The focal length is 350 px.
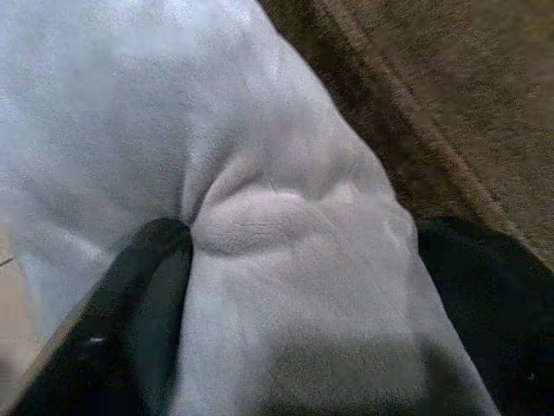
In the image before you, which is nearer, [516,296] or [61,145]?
[516,296]

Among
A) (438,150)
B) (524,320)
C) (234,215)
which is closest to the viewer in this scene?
(524,320)

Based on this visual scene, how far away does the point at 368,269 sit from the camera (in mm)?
79

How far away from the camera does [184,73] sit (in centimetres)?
8.1

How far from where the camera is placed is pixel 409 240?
91mm

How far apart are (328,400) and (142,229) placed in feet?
0.194

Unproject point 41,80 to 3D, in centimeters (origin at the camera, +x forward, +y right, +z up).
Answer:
(8.9, -6.1, 3.2)

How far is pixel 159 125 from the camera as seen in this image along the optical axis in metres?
0.084

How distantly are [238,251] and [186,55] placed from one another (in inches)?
1.88

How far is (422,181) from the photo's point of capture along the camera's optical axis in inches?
4.49

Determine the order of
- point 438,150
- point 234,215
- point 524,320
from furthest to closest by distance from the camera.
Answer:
point 438,150
point 234,215
point 524,320

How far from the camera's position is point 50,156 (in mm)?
91

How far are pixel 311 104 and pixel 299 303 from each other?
0.050m

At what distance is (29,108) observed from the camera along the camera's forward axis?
0.297 feet

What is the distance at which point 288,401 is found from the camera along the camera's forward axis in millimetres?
68

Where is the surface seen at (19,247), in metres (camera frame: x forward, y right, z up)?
(0.099, -0.074, -0.012)

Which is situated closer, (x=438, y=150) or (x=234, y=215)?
(x=234, y=215)

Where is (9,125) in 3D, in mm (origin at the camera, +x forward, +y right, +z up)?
(91, -71, 21)

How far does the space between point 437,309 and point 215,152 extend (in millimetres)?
64

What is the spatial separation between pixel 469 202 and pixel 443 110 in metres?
0.029

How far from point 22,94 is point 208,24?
53 mm

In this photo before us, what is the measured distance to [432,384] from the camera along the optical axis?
6.9cm
